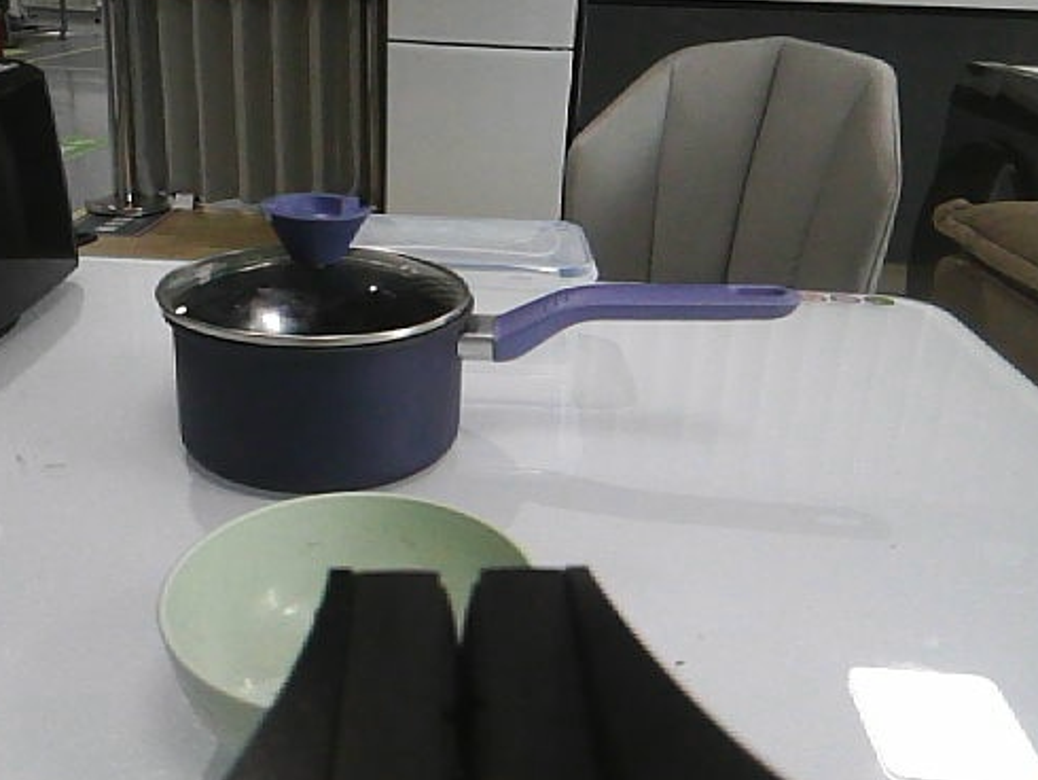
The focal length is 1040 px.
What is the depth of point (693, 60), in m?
1.635
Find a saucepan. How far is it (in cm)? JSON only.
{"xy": [320, 371], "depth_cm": 51.6}
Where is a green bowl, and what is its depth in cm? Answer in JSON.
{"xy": [261, 577], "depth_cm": 42.3}
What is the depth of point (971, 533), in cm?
54.0
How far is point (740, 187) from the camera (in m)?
1.647
